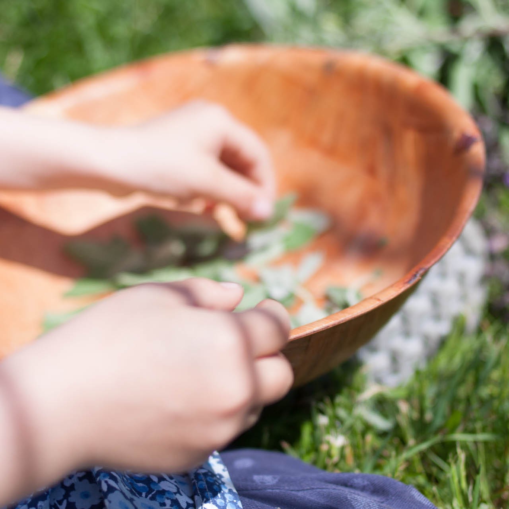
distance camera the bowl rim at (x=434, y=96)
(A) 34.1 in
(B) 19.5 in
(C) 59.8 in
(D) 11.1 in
(B) 19.5 in
